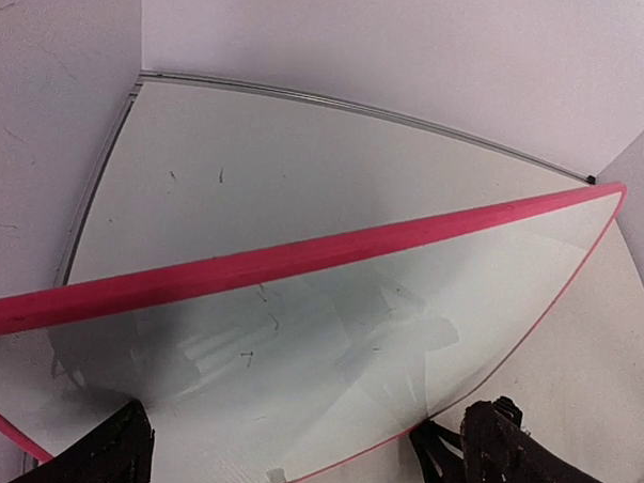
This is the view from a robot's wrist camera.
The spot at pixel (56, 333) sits 58 mm from the camera.
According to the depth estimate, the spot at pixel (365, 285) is 97 mm from the camera.
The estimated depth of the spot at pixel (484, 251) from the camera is 116 mm.
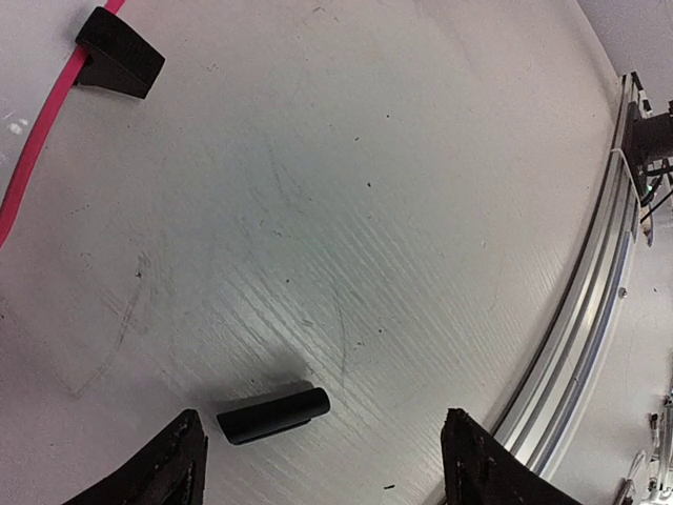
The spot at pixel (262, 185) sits 135 mm from the camera.
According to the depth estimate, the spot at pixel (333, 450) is 137 mm from the camera.
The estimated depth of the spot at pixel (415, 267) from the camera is 165 mm.
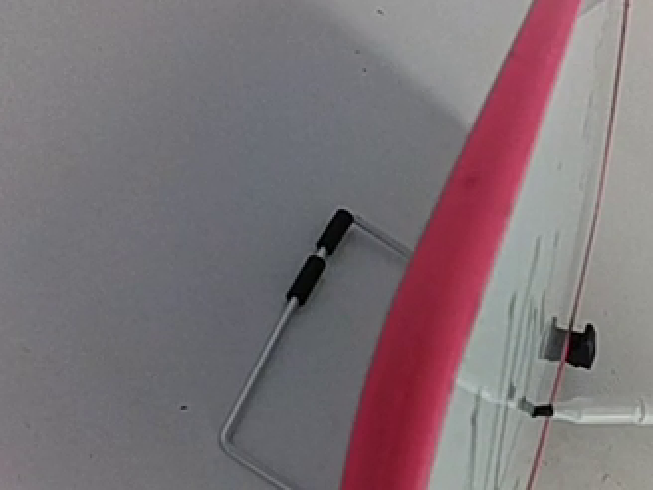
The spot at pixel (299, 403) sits 326 mm from the camera.
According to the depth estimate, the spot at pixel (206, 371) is 316 mm from the camera.
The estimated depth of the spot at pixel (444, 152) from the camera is 453 mm.
